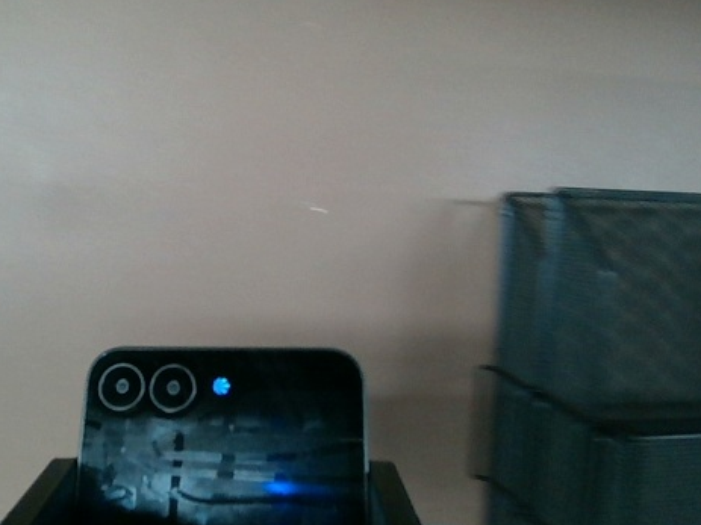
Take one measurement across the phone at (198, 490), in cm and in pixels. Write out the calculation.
True span ≈ 7.1 cm
Edges: (77, 490), (367, 490)
Span in pixels = 367 − 77 = 290 px
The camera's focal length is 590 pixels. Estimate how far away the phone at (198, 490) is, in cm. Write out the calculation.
Depth = focal length × true span / span in pixels = 590 × 7.1 / 290 = 14.4 cm
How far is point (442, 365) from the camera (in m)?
0.451
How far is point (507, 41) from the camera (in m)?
0.441
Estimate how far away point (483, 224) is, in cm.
44.8
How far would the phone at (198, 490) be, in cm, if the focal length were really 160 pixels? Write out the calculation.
Depth = focal length × true span / span in pixels = 160 × 7.1 / 290 = 3.9 cm
